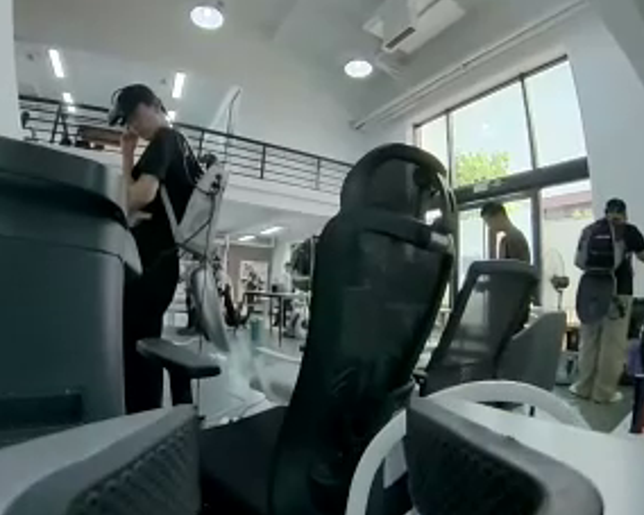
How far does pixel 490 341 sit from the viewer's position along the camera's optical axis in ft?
3.560

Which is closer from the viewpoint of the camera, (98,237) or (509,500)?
(509,500)

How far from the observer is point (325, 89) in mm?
6766

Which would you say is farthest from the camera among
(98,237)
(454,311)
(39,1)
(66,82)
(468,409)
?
(66,82)

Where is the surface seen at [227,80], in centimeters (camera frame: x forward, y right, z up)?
(566.4, -170.2, 324.0)

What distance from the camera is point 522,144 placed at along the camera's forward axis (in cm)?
509.4

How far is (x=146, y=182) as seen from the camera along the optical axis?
117.8 cm

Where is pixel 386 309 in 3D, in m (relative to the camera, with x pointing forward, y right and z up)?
(0.654, 0.125, -0.101)

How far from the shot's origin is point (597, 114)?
12.044 ft

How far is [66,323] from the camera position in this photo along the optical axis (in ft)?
1.201

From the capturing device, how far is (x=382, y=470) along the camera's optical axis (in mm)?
606

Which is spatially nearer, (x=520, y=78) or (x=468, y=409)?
(x=468, y=409)

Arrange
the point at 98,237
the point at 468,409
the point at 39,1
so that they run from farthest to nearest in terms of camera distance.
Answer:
the point at 39,1 → the point at 98,237 → the point at 468,409

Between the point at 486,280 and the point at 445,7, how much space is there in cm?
570.9

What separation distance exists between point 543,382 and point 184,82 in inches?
261.61

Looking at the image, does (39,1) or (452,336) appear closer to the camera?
(452,336)

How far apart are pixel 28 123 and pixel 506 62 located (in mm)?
7952

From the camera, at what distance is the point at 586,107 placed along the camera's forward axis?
12.459 feet

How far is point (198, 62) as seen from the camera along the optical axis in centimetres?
527.8

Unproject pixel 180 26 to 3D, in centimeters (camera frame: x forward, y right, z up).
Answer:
(487.3, -240.2, 397.1)

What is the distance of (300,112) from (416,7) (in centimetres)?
294.6

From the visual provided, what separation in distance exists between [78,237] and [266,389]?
50.47 inches

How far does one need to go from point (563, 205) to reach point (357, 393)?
538.0cm
